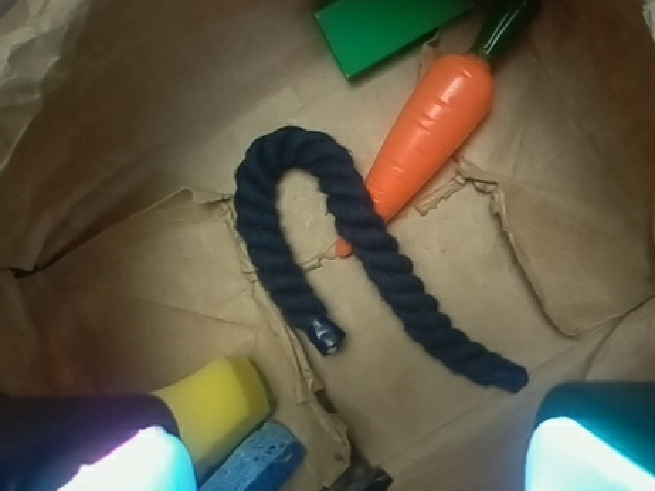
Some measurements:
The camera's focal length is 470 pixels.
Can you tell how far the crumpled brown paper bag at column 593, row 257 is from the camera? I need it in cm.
Its depth is about 19.6 centimetres.
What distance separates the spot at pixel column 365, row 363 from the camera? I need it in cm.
The depth is 20.4 centimetres.
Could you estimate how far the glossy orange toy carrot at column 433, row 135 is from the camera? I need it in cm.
18.6 centimetres or so.
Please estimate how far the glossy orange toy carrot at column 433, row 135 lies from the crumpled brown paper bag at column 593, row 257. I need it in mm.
About 89 millimetres.
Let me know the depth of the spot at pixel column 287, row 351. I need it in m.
0.200 metres, roughly.
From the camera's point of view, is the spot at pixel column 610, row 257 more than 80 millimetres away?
yes
